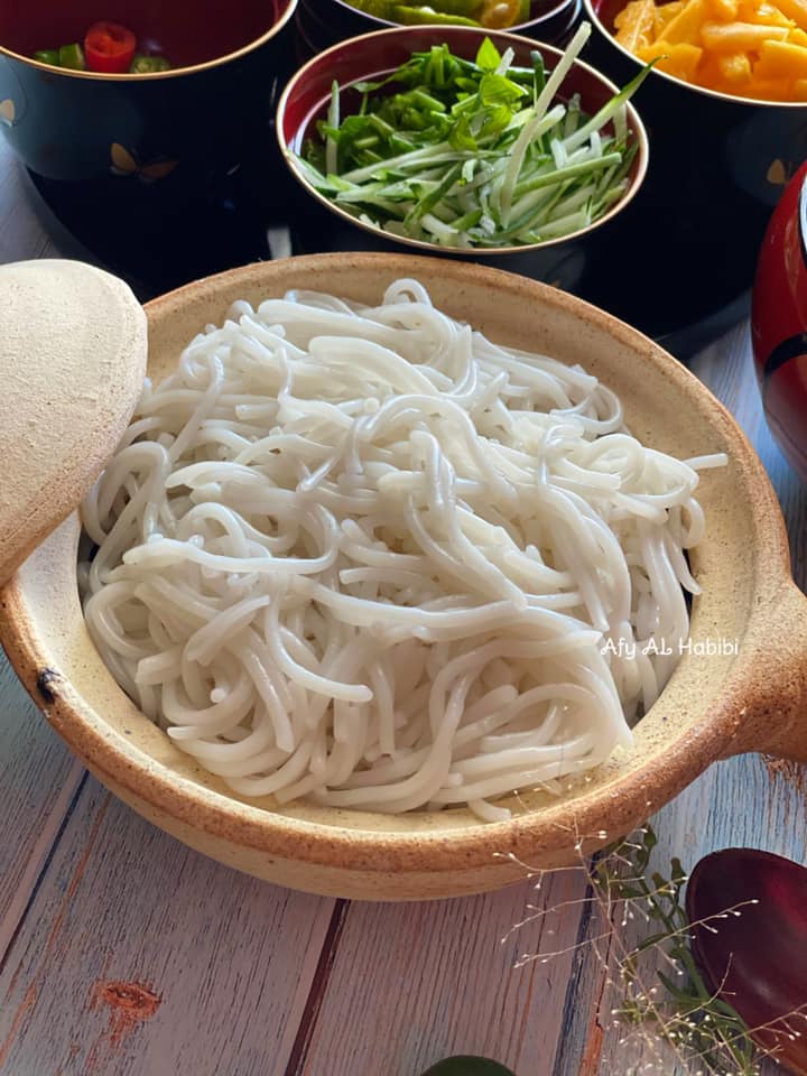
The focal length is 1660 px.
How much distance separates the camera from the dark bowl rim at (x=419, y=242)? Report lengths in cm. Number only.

48.8

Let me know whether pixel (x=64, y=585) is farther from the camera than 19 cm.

yes

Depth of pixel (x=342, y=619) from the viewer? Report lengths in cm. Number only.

41.9

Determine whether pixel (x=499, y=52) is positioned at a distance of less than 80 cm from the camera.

yes

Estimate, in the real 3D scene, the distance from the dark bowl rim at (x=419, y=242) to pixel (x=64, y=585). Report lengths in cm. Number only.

14.8

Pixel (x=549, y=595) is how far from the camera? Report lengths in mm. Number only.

428

